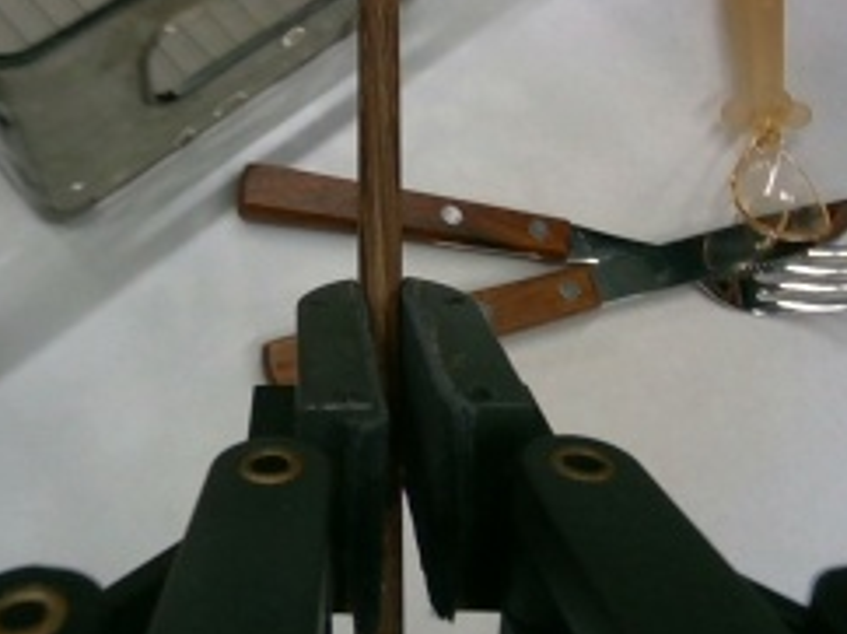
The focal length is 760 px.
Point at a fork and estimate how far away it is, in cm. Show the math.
Position in the image: (841, 278)
Edge pixels: (807, 255), (813, 314)
Size in the image = sqrt((813 - 807)^2 + (314 - 255)^2) = 59 px
Real size: about 1.9 cm
Distance = focal length * real size / size in the image = 760 * 1.9 / 59 = 24.5 cm
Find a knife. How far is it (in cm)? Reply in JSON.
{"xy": [614, 267], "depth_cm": 22.7}
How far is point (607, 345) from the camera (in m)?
0.226
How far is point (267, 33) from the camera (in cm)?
20.6
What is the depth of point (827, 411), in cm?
22.9
